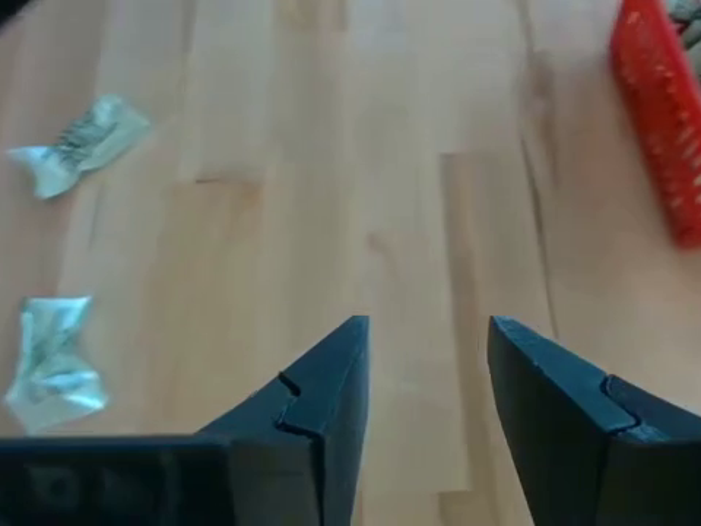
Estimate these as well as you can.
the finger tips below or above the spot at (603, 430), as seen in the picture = above
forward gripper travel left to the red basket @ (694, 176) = 10.5 centimetres
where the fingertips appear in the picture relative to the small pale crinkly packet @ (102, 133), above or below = below
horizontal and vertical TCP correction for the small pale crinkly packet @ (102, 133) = left by 15.3 centimetres, up by 3.2 centimetres
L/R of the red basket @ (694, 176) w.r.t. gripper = right
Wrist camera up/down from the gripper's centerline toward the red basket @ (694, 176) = up
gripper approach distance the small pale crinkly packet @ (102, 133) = 14.2 centimetres
